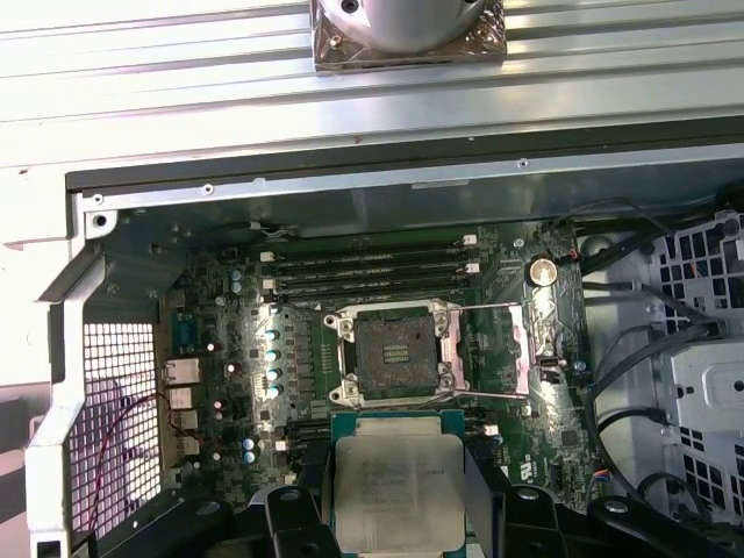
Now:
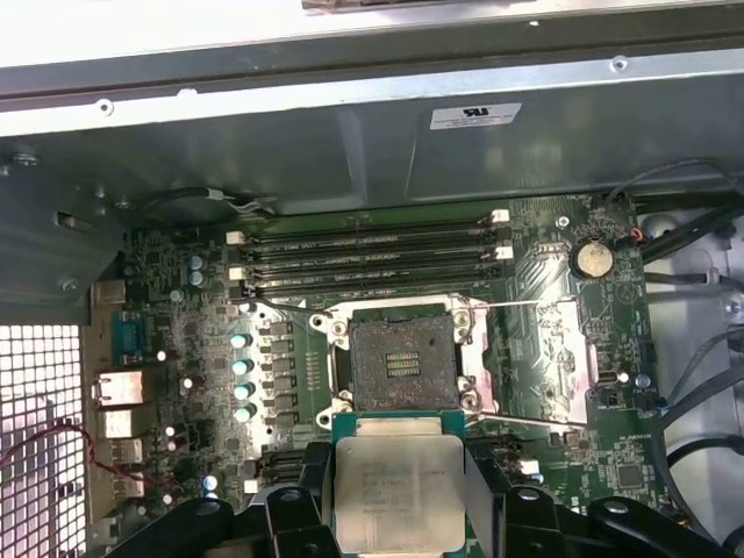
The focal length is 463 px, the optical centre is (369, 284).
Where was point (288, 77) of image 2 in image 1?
[320, 171]
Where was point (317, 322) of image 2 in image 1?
[330, 321]
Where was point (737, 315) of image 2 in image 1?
[655, 315]
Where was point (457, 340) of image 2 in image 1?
[437, 334]
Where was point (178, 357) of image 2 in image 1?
[222, 348]
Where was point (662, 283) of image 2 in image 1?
[598, 289]
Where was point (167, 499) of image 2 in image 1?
[217, 456]
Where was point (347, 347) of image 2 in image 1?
[352, 340]
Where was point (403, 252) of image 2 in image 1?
[396, 267]
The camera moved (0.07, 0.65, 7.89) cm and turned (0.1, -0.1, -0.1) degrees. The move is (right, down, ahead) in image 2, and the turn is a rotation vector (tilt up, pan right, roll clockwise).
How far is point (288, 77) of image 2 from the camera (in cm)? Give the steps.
In image 1: (320, 171)
Lens distortion: small
With the camera's turn undone = (320, 171) rotated by (-0.1, 0.1, 0.1) degrees = (321, 172)
Disparity in y = 172 - 77 = 95 px
Pixels from centre = 172 - 284 = -112 px
Depth = (focal length * move down - pixels from centre * move ahead) / disparity = (463 * 0.65 - (-112) * 7.89) / 95 = (300.95 - (-883.68)) / 95 = 1184.63 / 95 = 12.5 cm
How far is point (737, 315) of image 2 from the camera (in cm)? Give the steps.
In image 1: (655, 315)
Lens distortion: small
With the camera's turn undone = (655, 315) rotated by (-0.1, 0.1, 0.1) degrees = (656, 316)
Disparity in x = 656 - 737 = -81 px
Pixels from centre = 656 - 369 = 287 px
Depth = (focal length * move right - pixels from centre * move ahead) / disparity = (463 * 0.07 - 287 * 7.89) / (-81) = (32.41 - 2264.43) / (-81) = -2232.02 / (-81) = 27.6 cm
